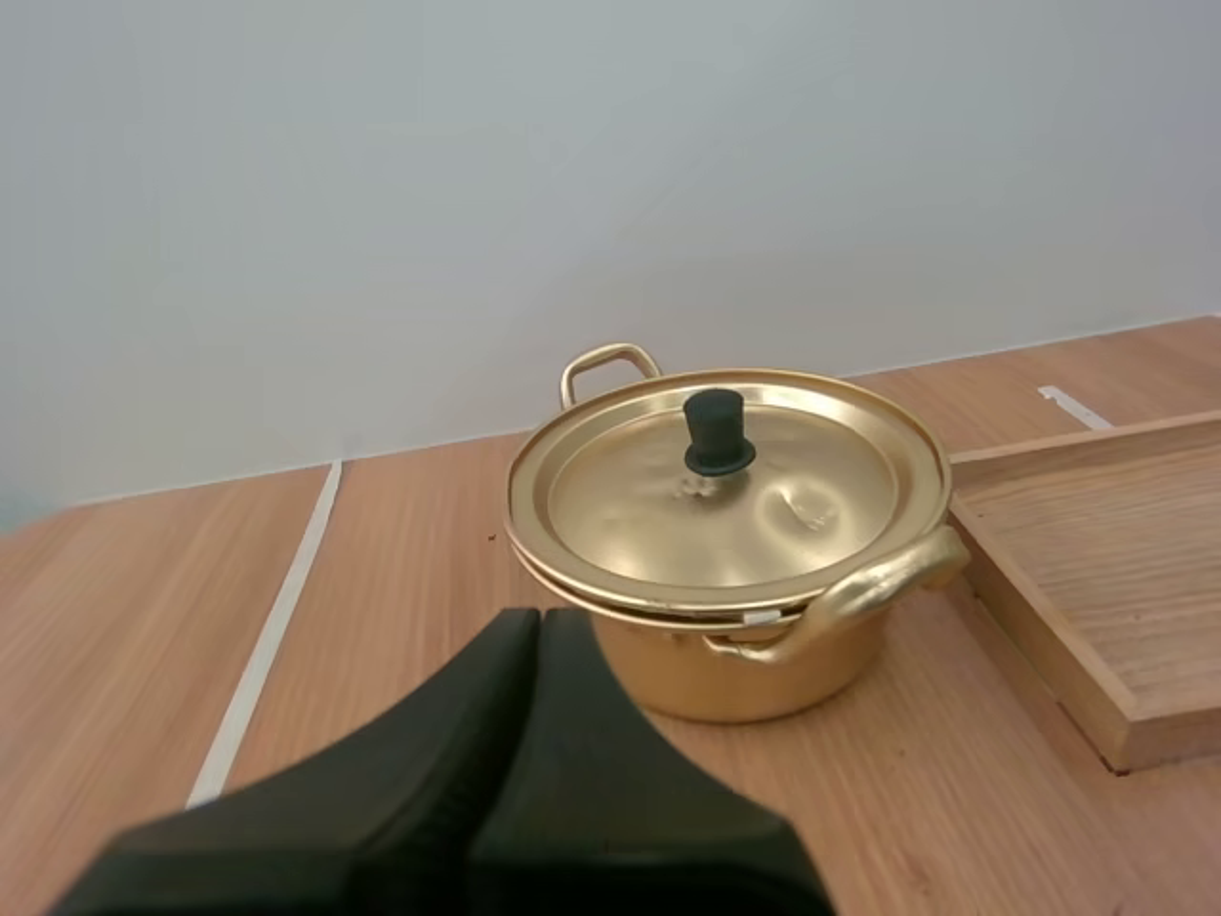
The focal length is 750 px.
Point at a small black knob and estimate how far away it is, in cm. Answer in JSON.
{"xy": [722, 449], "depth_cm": 27.7}
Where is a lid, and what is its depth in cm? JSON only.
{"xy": [722, 491], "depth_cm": 27.1}
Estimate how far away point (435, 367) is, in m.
0.469
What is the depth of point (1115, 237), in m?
0.475
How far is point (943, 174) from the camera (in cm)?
44.2
